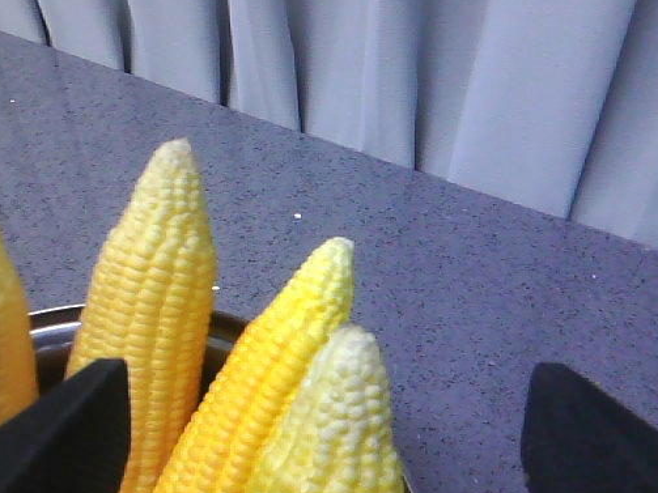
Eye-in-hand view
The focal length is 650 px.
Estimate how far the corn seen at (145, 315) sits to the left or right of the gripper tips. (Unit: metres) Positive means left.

0.059

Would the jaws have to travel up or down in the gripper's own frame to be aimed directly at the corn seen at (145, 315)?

down

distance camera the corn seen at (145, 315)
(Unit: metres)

0.209

